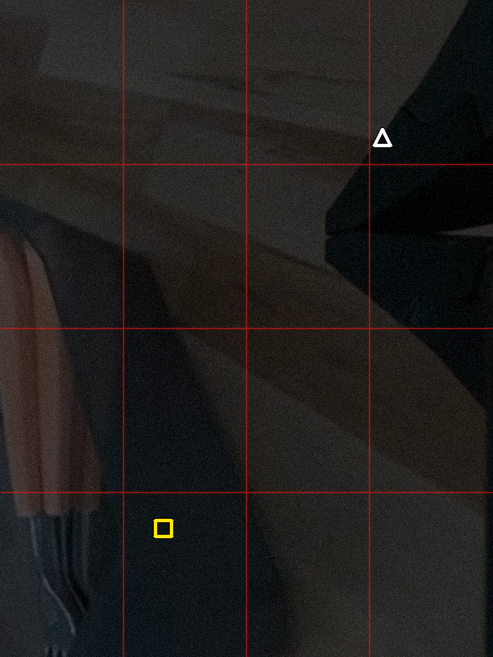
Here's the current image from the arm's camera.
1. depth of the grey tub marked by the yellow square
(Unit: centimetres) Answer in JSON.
{"estimate_cm": 18.3}
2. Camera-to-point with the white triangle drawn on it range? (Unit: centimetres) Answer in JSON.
{"estimate_cm": 8.0}
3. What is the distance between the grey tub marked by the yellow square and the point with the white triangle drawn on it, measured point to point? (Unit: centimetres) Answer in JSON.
{"estimate_cm": 13.7}
